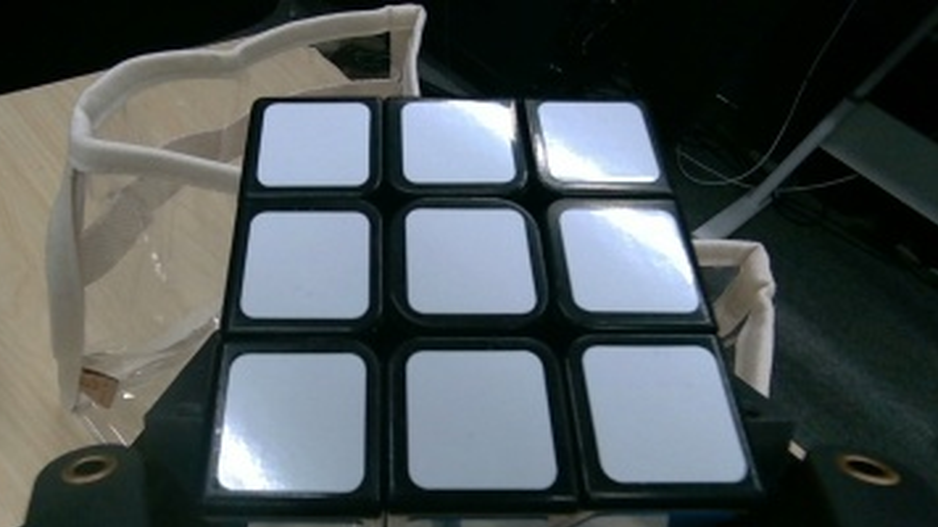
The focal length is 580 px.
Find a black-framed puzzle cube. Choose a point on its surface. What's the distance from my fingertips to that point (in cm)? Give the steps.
Where the fingertips would meet: at (434, 349), depth ≈ 11.2 cm
Black-framed puzzle cube: at (454, 393), depth ≈ 6.8 cm
Ahead = object depth − fingertip depth = 6.8 − 11.2 = -4.4 cm
Right of the fingertips ≈ -0.1 cm
Down from the fingertips ≈ 0.3 cm
Straight-line distance = √(ahead² + right² + down²) = √((-4.4)² + (-0.1)² + 0.3²) = 4.4 cm
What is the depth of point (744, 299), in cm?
19.0
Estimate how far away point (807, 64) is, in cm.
171.8
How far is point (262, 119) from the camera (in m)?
0.088
